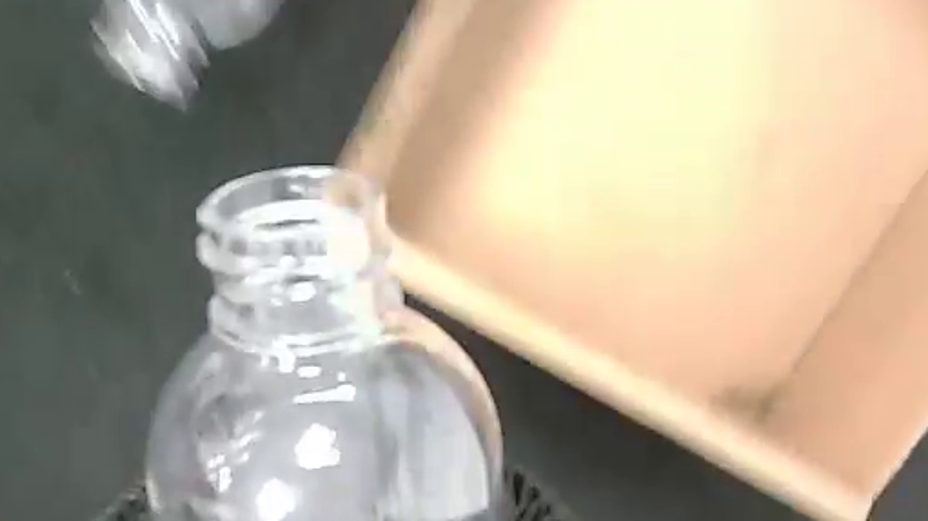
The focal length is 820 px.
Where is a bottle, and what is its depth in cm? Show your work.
Location: (177, 0)
Edge pixels: (95, 24), (266, 24)
Apparent size = 266 - 95 = 171 px
True size ~ 4.0 cm
Depth = focal length * true size / apparent size = 820 * 4.0 / 171 = 19.2 cm
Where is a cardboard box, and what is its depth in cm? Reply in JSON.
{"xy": [669, 167], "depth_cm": 23.1}
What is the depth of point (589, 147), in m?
0.225
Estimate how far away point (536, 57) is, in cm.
21.6
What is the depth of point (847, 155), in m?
0.237
